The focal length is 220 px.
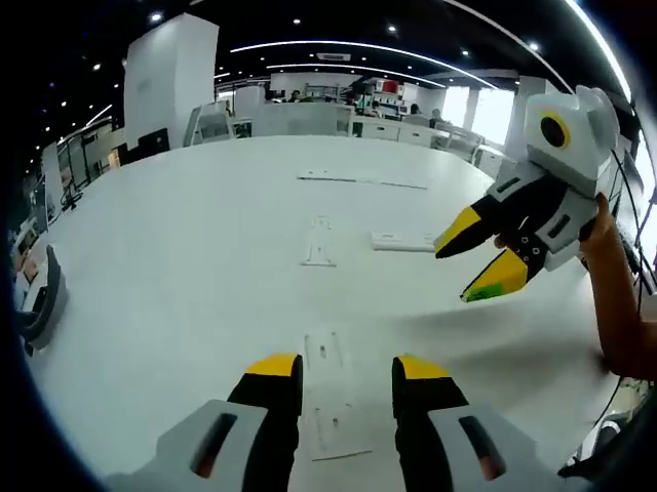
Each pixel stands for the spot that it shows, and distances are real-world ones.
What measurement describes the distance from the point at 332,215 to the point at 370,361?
223 mm

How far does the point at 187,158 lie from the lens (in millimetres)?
633

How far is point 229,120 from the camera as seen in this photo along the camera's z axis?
1.78 meters

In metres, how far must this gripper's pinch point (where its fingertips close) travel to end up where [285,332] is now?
0.07

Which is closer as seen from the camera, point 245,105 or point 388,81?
point 245,105

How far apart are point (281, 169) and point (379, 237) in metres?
0.33

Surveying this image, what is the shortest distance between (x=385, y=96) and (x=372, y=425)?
622.4 cm

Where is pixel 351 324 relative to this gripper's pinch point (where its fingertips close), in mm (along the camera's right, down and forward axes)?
(10, 12, 60)

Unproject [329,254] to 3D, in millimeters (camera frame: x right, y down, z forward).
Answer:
(-16, 1, 253)

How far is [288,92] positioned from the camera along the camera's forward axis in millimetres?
4720

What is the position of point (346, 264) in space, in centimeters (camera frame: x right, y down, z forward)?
(0.4, 1.3, 24.3)

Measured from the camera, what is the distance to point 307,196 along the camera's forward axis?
1.216 ft

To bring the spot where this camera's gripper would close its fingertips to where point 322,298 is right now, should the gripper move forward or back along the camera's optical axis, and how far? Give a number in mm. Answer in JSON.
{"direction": "forward", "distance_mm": 79}

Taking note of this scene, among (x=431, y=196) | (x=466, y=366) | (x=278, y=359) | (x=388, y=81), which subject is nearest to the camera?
(x=278, y=359)

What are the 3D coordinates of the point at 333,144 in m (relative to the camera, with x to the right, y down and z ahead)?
(-0.037, -0.416, 0.752)

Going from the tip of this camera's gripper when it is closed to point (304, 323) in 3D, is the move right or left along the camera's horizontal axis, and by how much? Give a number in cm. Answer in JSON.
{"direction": "left", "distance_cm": 3.1}

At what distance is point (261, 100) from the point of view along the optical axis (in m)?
1.83

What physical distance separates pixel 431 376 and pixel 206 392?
0.16 meters

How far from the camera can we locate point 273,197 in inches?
14.22

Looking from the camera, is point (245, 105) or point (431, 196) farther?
point (245, 105)

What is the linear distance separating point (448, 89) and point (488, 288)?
695.0 cm

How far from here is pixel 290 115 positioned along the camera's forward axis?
3.252ft

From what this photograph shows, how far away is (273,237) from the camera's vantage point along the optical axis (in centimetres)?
27.1

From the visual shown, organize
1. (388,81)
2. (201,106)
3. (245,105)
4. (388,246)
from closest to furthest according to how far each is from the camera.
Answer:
(388,246), (201,106), (245,105), (388,81)

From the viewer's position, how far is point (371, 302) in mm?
204

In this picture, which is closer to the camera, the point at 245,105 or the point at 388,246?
the point at 388,246

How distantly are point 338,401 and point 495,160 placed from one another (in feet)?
10.82
